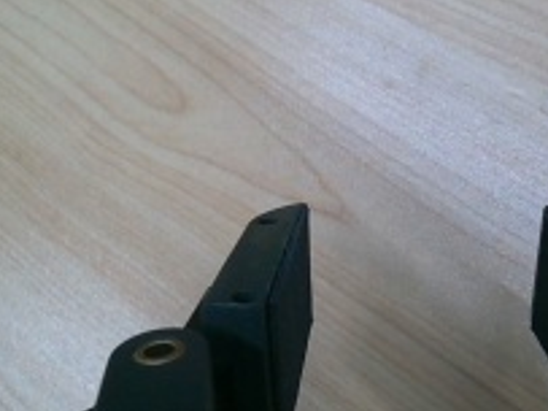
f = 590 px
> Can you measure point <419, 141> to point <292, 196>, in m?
0.031 metres.
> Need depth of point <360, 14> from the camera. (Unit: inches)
5.7 inches.
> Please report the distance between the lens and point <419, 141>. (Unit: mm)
129 millimetres.
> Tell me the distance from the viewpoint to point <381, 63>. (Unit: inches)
5.5 inches.
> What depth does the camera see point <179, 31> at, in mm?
156 millimetres.
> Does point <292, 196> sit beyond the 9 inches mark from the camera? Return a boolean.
False
